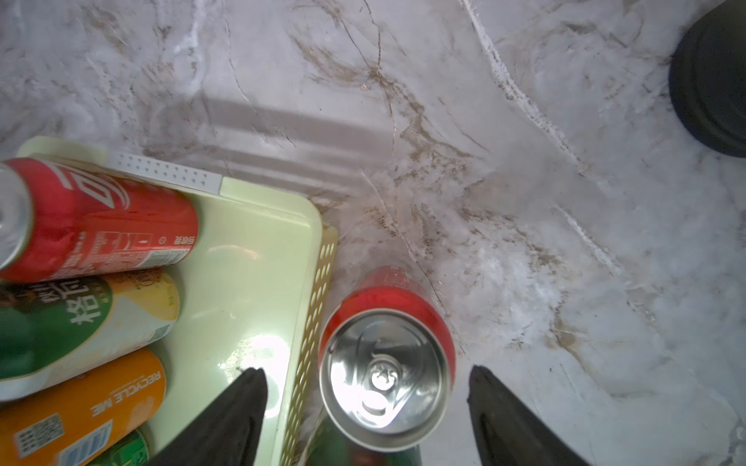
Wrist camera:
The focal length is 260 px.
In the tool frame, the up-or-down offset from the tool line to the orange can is 3.3 in down.
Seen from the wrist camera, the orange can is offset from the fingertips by 7.5 in left.
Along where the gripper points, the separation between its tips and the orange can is 1.2 in.
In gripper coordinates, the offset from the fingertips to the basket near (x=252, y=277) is 4.1 in left, 2.0 in down and 5.1 in forward.
